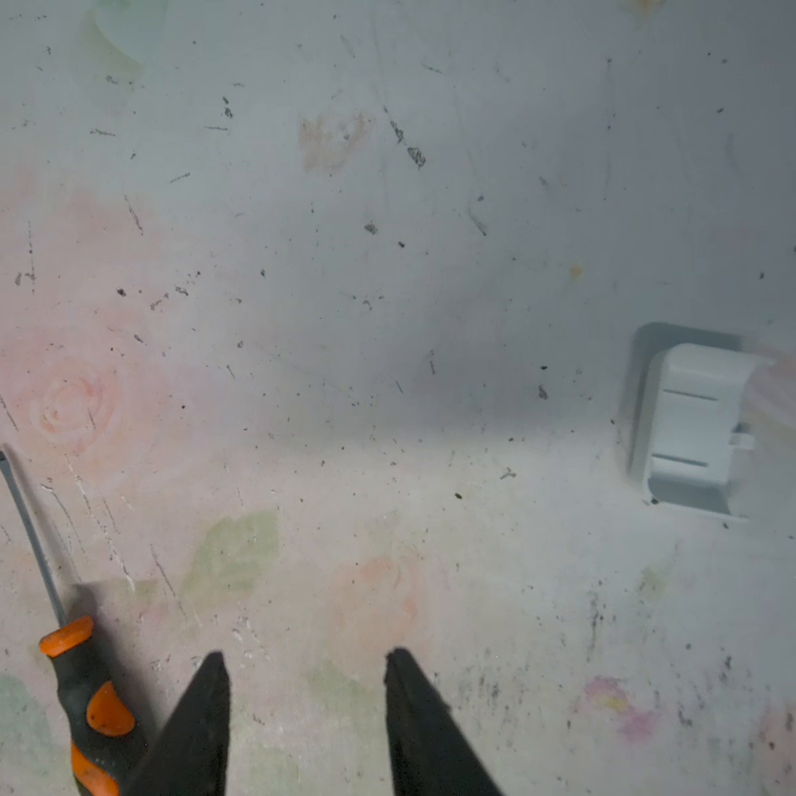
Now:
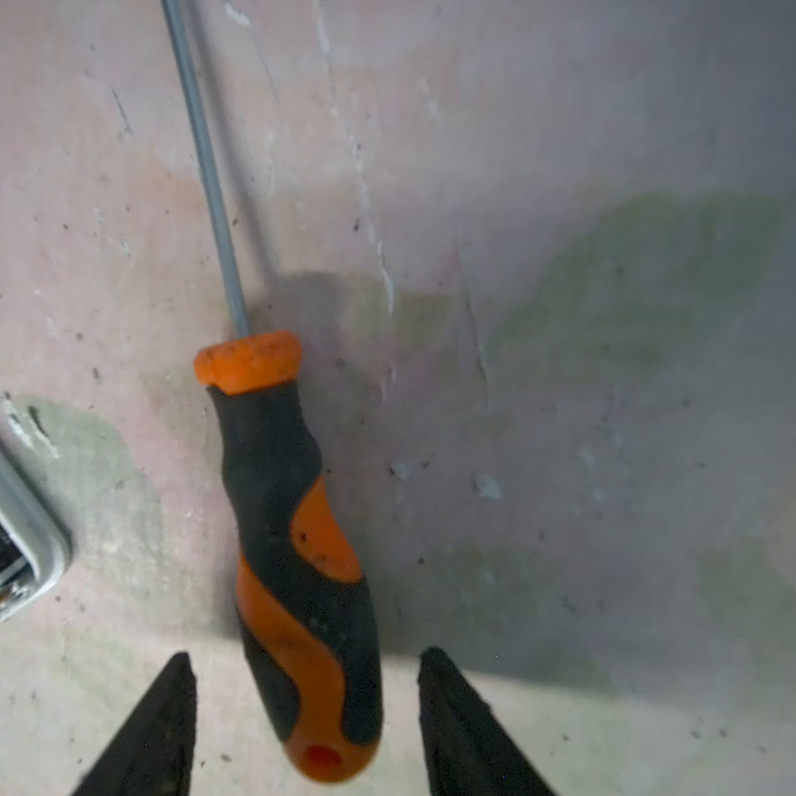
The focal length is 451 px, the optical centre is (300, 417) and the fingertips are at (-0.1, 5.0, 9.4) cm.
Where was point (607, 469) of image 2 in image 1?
[249, 641]
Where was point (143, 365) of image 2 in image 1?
[28, 642]
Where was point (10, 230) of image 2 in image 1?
out of view
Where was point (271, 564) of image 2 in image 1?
[81, 738]
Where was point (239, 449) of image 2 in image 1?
[62, 681]
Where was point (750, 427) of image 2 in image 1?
[301, 606]
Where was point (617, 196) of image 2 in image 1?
[211, 523]
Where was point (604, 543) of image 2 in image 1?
[261, 680]
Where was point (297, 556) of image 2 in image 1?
[90, 729]
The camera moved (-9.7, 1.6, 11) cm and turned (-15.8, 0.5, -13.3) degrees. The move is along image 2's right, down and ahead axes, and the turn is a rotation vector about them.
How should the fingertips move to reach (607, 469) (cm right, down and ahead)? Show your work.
In image 1: (249, 641)
Lens distortion: small
With the camera's turn undone = (249, 641) rotated by (15.8, -0.5, 13.3) degrees = (217, 487)
Parallax in x = 217 − 607 = -390 px
Pixels from centre = 217 − 300 = -83 px
Depth = (focal length × move right − pixels from centre × move ahead) ÷ parallax = (451 × (-9.7) − (-83) × 11) ÷ (-390) = (-4374.7 − (-913)) ÷ (-390) = -3461.7 ÷ (-390) = 8.9 cm
Right of the camera = (x − centre x) × depth ÷ focal length = (607 − 300) × 8.9 ÷ 451 = 6.1 cm
Down from the camera = (y − centre y) × depth ÷ focal length = (469 − 417) × 8.9 ÷ 451 = 1.0 cm
Offset = (right, down, depth) − fingertips = (6.1, 1.0, 8.9) − (-0.1, 5.0, 9.4) = (6.2, -4.0, -0.5) cm
Would closing now pinch that exact spot? no
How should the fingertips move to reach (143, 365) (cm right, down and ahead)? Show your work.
In image 1: (28, 642)
Lens distortion: small
With the camera's turn undone = (28, 642) rotated by (15.8, -0.5, 13.3) degrees = (15, 442)
Parallax in x = 15 − 143 = -128 px
Pixels from centre = 15 − 300 = -285 px
Depth = (focal length × move right − pixels from centre × move ahead) ÷ parallax = (451 × (-9.7) − (-285) × 11) ÷ (-128) = (-4374.7 − (-3135)) ÷ (-128) = -1239.7 ÷ (-128) = 9.7 cm
Right of the camera = (x − centre x) × depth ÷ focal length = (143 − 300) × 9.7 ÷ 451 = -3.4 cm
Down from the camera = (y − centre y) × depth ÷ focal length = (365 − 417) × 9.7 ÷ 451 = -1.1 cm
Offset = (right, down, depth) − fingertips = (-3.4, -1.1, 9.7) − (-0.1, 5.0, 9.4) = (-3.3, -6.1, 0.3) cm
Would closing now pinch that exact spot? no
